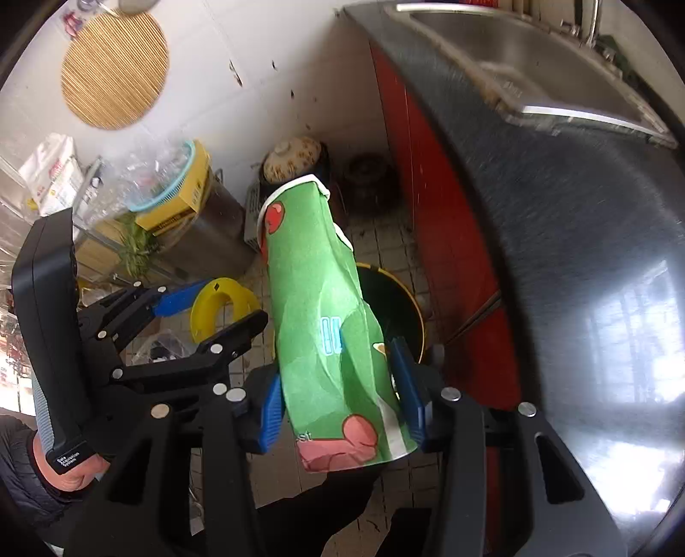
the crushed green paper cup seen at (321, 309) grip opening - 0.040 m
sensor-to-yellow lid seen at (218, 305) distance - 0.196 m
